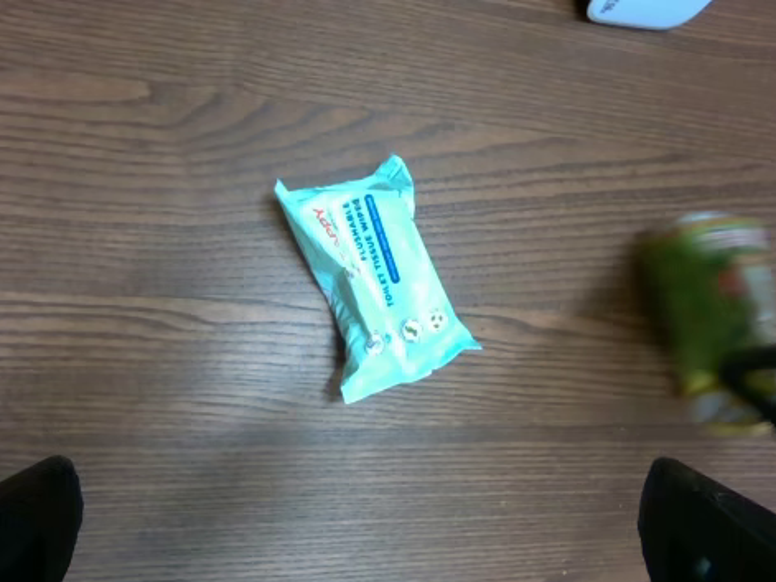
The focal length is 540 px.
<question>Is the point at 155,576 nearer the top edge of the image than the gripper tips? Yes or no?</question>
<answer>No</answer>
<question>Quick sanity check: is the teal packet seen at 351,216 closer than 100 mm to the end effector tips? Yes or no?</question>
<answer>No</answer>
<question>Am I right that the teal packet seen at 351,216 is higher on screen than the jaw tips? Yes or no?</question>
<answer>Yes</answer>
